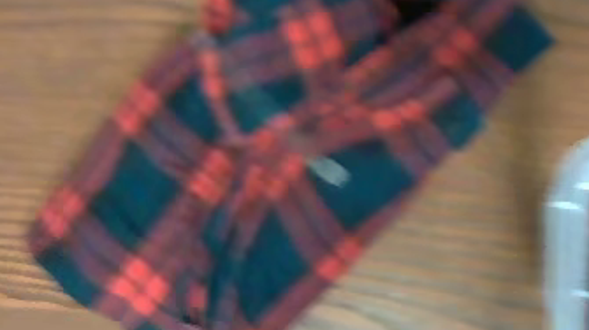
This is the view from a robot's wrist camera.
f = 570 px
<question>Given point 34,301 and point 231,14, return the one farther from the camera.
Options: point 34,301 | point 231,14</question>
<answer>point 34,301</answer>
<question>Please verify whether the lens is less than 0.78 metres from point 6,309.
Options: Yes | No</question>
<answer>Yes</answer>
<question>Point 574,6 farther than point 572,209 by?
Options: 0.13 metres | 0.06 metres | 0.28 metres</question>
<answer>0.13 metres</answer>
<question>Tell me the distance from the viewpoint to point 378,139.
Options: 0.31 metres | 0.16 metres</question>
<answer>0.31 metres</answer>
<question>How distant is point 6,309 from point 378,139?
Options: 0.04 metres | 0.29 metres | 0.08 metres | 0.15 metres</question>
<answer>0.29 metres</answer>
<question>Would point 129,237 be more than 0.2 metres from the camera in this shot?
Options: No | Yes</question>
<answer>Yes</answer>
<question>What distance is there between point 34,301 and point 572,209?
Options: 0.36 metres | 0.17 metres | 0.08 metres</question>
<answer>0.36 metres</answer>
